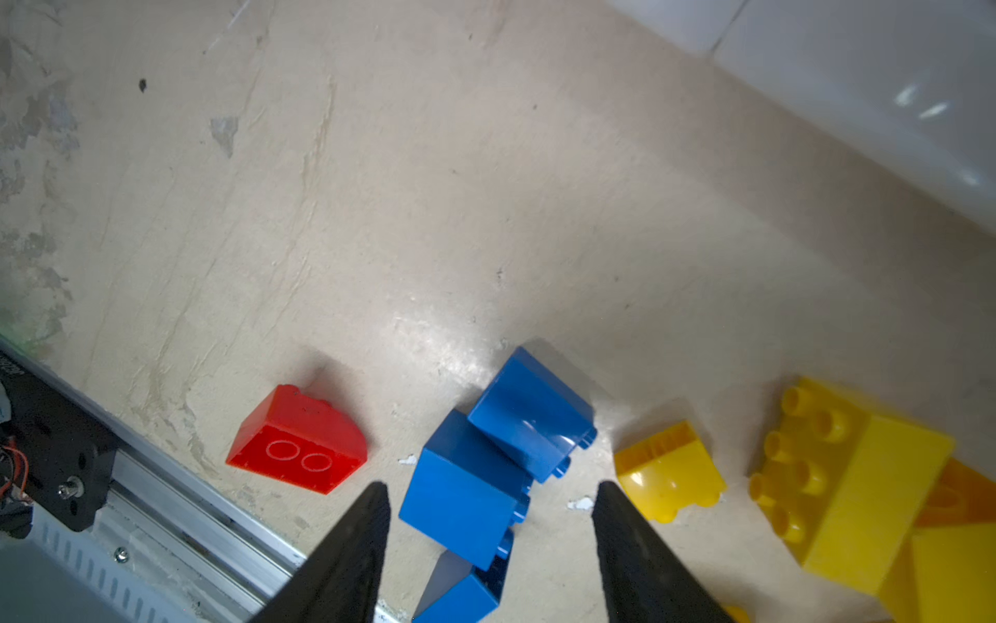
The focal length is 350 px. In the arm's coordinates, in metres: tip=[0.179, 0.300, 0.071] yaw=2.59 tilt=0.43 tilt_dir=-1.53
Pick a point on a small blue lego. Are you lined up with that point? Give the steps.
Small blue lego: pixel (530, 411)
Where the gripper would land: (516, 432)
Error right in the picture ≈ 0.006 m
Error up in the picture ≈ 0.008 m
Picture right, in the arm's axes = (cos(yaw), sin(yaw)) = (cos(2.59), sin(2.59)) = (-0.852, 0.524)
Picture up, in the arm's axes = (-sin(yaw), cos(yaw)) = (-0.524, -0.852)
Move = error right × picture right + error up × picture up = 0.006 × (-0.852, 0.524) + 0.008 × (-0.524, -0.852) = (-0.009, -0.004) m
Goal = tip + move = (0.179, 0.300) + (-0.009, -0.004) = (0.170, 0.296) m
Length of the move = √((-0.009)² + (-0.004)²) = 0.010 m
Lined up (within 0.02 m)? 0.010 < 0.02, so yes
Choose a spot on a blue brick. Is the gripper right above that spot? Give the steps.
Blue brick: pixel (461, 595)
Where the gripper would land: (516, 432)
Error right in the picture ≈ -0.018 m
Error up in the picture ≈ -0.058 m
Picture right, in the arm's axes = (cos(yaw), sin(yaw)) = (cos(2.59), sin(2.59)) = (-0.852, 0.524)
Picture up, in the arm's axes = (-sin(yaw), cos(yaw)) = (-0.524, -0.852)
Move = error right × picture right + error up × picture up = -0.018 × (-0.852, 0.524) + (-0.058) × (-0.524, -0.852) = (0.046, 0.040) m
Goal = tip + move = (0.179, 0.300) + (0.046, 0.040) = (0.225, 0.340) m
Length of the move = √(0.046² + 0.040²) = 0.061 m
Lined up (within 0.02 m)? 0.061 ≥ 0.02, so no
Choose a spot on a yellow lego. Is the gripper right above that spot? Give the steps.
Yellow lego: pixel (665, 470)
Where the gripper would land: (516, 432)
Error right in the picture ≈ 0.054 m
Error up in the picture ≈ -0.007 m
Picture right, in the arm's axes = (cos(yaw), sin(yaw)) = (cos(2.59), sin(2.59)) = (-0.852, 0.524)
Picture up, in the arm's axes = (-sin(yaw), cos(yaw)) = (-0.524, -0.852)
Move = error right × picture right + error up × picture up = 0.054 × (-0.852, 0.524) + (-0.007) × (-0.524, -0.852) = (-0.042, 0.034) m
Goal = tip + move = (0.179, 0.300) + (-0.042, 0.034) = (0.137, 0.334) m
Length of the move = √((-0.042)² + 0.034²) = 0.054 m
Lined up (within 0.02 m)? 0.054 ≥ 0.02, so no
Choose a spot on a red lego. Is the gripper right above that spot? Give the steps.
Red lego: pixel (299, 442)
Where the gripper would land: (516, 432)
Error right in the picture ≈ -0.095 m
Error up in the picture ≈ -0.012 m
Picture right, in the arm's axes = (cos(yaw), sin(yaw)) = (cos(2.59), sin(2.59)) = (-0.852, 0.524)
Picture up, in the arm's axes = (-sin(yaw), cos(yaw)) = (-0.524, -0.852)
Move = error right × picture right + error up × picture up = -0.095 × (-0.852, 0.524) + (-0.012) × (-0.524, -0.852) = (0.087, -0.040) m
Goal = tip + move = (0.179, 0.300) + (0.087, -0.040) = (0.266, 0.260) m
Length of the move = √(0.087² + (-0.040)²) = 0.096 m
Lined up (within 0.02 m)? 0.096 ≥ 0.02, so no
